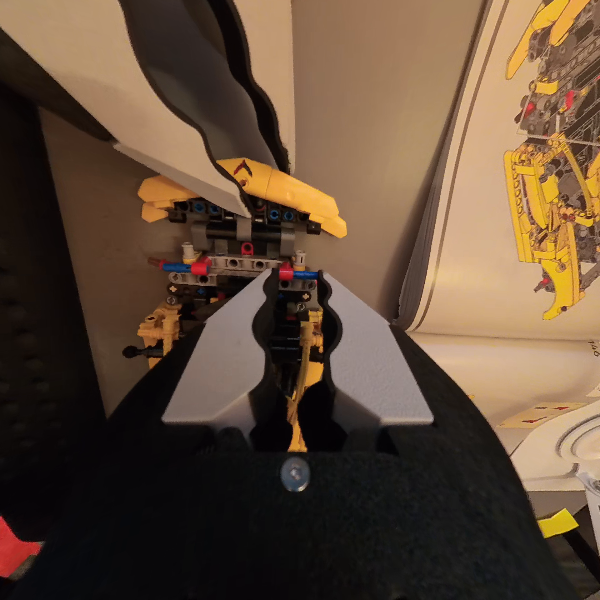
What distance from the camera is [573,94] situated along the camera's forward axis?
13.7 cm

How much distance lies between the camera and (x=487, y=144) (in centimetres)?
14.4

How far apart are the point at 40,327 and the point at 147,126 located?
0.554 feet

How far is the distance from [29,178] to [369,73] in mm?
188

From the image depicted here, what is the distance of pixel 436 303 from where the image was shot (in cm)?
16.5

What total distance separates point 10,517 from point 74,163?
0.343m

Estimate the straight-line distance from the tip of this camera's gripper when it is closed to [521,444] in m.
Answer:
0.338

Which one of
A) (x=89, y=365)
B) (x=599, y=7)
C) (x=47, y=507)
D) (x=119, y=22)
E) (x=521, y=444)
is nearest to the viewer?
(x=119, y=22)

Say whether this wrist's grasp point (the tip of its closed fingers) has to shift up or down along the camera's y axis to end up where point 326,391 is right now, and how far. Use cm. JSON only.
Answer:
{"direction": "down", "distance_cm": 4.2}

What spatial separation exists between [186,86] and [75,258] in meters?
0.127

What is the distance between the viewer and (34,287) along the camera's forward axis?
15.5 cm

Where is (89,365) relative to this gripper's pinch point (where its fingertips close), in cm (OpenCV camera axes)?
(-16.6, 6.7, 4.7)

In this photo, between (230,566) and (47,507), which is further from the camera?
(47,507)

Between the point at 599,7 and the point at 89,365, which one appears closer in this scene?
the point at 599,7

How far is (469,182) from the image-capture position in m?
0.149

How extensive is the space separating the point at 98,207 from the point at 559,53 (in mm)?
266

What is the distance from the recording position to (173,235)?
163mm

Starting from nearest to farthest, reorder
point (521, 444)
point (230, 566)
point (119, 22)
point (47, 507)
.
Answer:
point (230, 566) < point (119, 22) < point (47, 507) < point (521, 444)

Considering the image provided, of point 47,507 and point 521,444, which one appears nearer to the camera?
point 47,507

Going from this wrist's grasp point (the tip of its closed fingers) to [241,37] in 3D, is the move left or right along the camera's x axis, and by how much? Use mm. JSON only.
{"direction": "left", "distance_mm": 17}

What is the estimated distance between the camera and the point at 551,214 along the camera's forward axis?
0.510ft

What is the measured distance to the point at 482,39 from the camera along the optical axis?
12.5 centimetres

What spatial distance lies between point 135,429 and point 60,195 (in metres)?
0.163

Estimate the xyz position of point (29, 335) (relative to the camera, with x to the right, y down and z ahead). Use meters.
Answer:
(-0.179, 0.023, 0.167)

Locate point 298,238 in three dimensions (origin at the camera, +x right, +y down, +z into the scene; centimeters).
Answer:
(-0.1, -4.1, 16.8)

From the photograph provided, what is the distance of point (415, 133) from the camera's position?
0.145m

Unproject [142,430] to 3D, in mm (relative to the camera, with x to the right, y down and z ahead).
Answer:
(-38, 31, 61)
